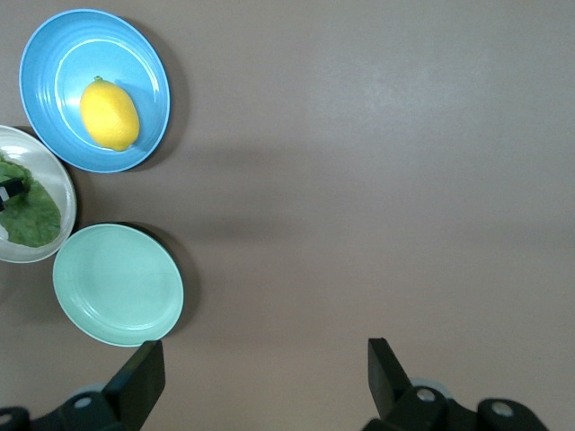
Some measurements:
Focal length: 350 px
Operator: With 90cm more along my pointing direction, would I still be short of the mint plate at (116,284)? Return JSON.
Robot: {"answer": false}
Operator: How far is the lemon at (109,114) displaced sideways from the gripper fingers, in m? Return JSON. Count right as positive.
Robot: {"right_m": -0.199}
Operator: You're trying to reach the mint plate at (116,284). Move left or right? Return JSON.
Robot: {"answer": "left"}
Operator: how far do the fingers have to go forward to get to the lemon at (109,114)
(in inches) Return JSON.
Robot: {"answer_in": 10.4}
